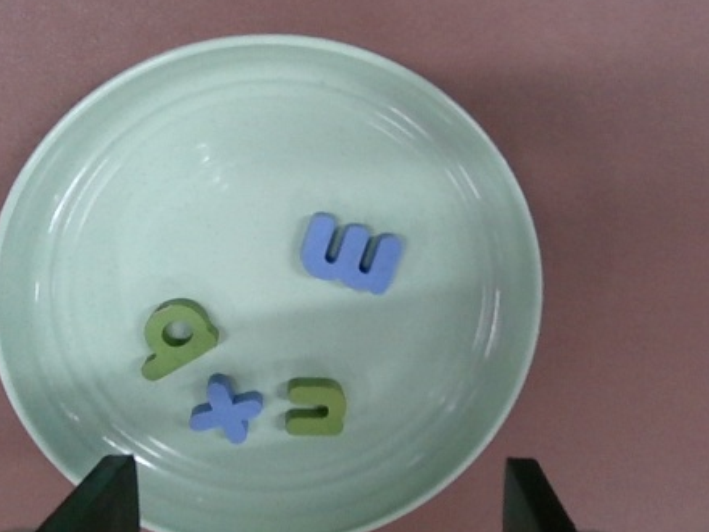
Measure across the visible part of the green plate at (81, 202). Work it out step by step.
Physical span ~ 19.7 cm
Opposite edges: (37, 148), (495, 435)
Apparent span = sqrt((495 - 37)**2 + (435 - 148)**2) = 540 px
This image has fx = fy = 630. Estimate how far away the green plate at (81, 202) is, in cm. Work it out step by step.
Distance from the camera = focal length * physical span / apparent span = 630 * 19.7 / 540 = 23.0 cm
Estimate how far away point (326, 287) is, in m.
0.25
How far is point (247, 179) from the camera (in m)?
0.23
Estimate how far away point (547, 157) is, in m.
0.26
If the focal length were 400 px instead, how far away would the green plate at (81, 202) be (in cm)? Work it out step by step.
Distance from the camera = focal length * physical span / apparent span = 400 * 19.7 / 540 = 14.6 cm
